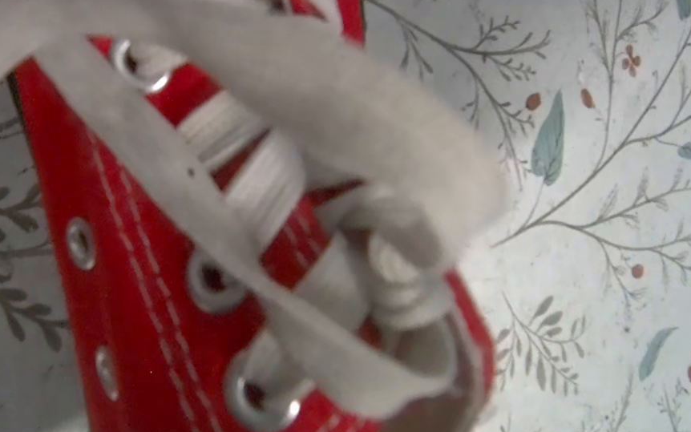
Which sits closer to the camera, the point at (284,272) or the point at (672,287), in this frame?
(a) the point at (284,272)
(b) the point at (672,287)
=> a
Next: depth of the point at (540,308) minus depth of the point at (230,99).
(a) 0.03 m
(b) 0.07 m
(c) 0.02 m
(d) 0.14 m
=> d
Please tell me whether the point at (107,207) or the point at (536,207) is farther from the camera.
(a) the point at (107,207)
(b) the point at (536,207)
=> b
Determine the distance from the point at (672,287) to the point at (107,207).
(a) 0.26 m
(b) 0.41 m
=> a
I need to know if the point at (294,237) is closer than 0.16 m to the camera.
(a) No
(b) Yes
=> b
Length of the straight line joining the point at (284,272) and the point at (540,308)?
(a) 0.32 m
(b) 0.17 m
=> b
